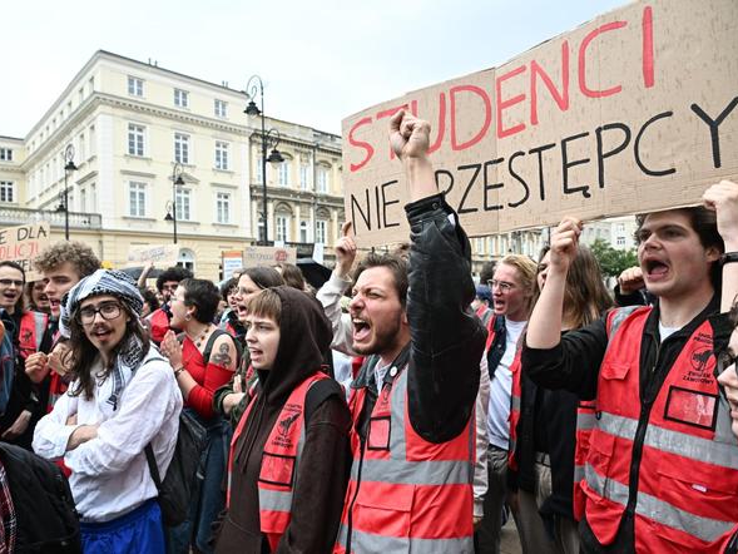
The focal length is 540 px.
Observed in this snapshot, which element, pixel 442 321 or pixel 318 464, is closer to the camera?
pixel 442 321

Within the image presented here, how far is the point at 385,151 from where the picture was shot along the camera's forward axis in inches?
115

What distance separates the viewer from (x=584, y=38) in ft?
7.26

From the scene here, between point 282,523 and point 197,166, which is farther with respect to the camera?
point 197,166

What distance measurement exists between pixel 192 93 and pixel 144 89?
3461 mm

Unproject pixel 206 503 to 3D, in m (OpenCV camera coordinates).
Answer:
(-1.07, 1.48, 3.55)

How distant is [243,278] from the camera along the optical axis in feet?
12.6

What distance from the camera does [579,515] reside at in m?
2.13

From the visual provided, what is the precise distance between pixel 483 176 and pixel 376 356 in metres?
1.00

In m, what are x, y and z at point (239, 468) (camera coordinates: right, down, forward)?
(-0.54, 0.79, 2.24)

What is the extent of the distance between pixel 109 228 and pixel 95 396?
3426cm

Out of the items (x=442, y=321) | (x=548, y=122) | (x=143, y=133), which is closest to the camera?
(x=442, y=321)

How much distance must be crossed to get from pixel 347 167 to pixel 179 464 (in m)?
1.82

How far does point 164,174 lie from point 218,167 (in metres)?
4.08

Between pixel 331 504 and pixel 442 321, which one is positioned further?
pixel 331 504

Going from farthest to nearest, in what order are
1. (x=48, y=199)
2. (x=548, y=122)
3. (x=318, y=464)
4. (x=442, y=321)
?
(x=48, y=199) → (x=548, y=122) → (x=318, y=464) → (x=442, y=321)

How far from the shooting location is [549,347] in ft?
6.69

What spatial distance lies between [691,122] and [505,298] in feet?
6.00

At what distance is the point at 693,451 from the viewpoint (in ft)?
5.55

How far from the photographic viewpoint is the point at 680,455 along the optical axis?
1715mm

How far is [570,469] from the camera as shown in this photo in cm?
263

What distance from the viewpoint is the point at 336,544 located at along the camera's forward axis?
76.8 inches

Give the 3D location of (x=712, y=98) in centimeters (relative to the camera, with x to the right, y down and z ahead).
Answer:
(115, -60, 186)
